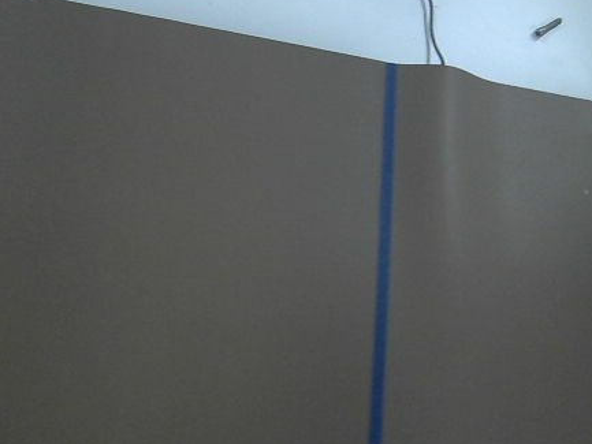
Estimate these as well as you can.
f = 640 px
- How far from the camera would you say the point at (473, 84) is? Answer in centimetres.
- roughly 55.4 centimetres
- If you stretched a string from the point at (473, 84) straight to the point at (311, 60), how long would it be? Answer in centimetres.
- roughly 14.6 centimetres
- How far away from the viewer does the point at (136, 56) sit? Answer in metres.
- roughly 0.504 metres
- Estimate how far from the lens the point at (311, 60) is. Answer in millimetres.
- roughly 532 millimetres
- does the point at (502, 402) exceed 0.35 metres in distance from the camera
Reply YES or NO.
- YES
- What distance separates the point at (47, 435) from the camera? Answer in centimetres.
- roughly 41.5 centimetres
